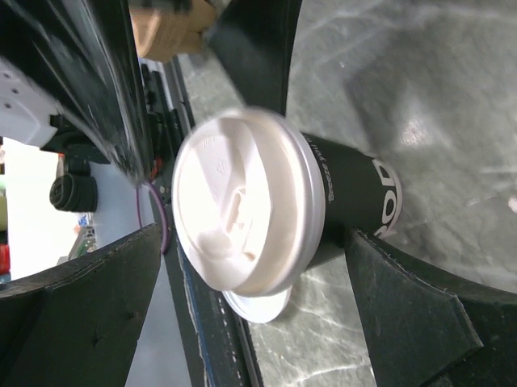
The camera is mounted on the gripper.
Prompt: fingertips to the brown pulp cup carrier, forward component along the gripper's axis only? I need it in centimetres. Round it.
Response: 25 cm from the fingertips.

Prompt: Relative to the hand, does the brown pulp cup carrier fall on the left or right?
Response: Going by the photo, left.

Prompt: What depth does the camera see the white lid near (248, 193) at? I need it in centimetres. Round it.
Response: Roughly 12 cm from the viewpoint.

